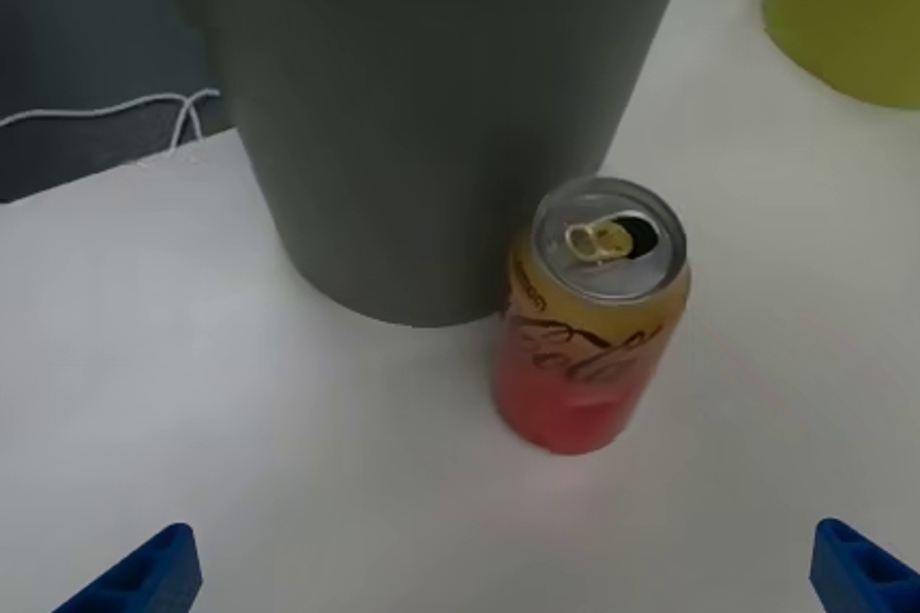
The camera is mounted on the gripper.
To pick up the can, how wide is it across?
60 mm.
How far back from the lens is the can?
278 mm.
